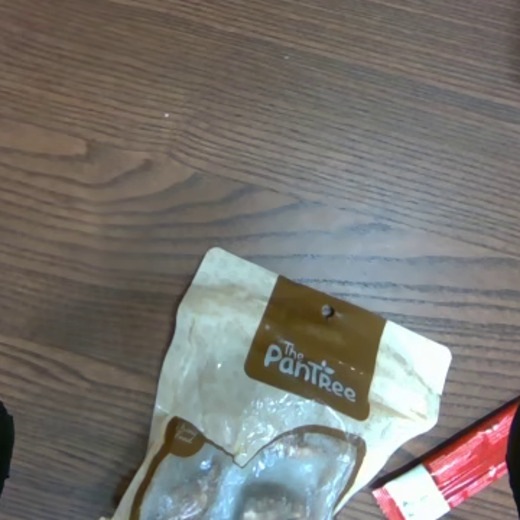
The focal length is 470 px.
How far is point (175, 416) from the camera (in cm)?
26.2
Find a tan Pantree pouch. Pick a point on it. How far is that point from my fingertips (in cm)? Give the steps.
Where the fingertips would meet: at (249, 427), depth ≈ 9.5 cm
Tan Pantree pouch: at (295, 377), depth ≈ 24.7 cm
Forward = object depth - fingertip depth = 24.7 - 9.5 = 15.2 cm
Right of the fingertips ≈ 2.2 cm
Down from the fingertips ≈ 2.7 cm
Total distance = sqrt(forward^2 + right^2 + down^2) = sqrt(15.2^2 + 2.2^2 + 2.7^2) = 15.6 cm
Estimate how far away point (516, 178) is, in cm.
29.0
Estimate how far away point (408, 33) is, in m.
0.296
